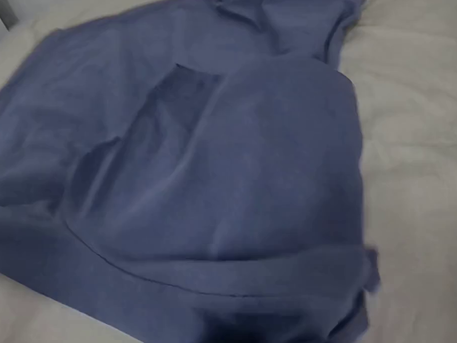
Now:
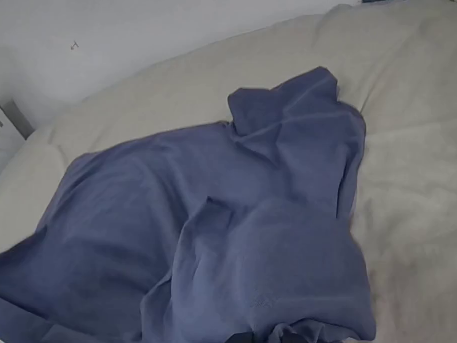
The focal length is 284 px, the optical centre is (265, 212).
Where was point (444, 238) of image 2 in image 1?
[444, 147]
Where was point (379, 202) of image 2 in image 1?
[367, 89]
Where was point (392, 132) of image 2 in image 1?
[397, 33]
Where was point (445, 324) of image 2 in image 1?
[432, 254]
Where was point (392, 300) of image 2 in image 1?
[364, 203]
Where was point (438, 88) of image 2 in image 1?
out of view
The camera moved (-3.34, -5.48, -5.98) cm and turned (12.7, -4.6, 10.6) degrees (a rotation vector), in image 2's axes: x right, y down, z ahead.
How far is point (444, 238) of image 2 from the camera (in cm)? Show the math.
Match in image 1: (444, 147)
Lens distortion: too large to triangulate
Estimated depth ≈ 22.8 cm
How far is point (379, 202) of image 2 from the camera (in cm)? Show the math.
Match in image 1: (367, 89)
Lens distortion: too large to triangulate
Estimated depth ≈ 27.2 cm
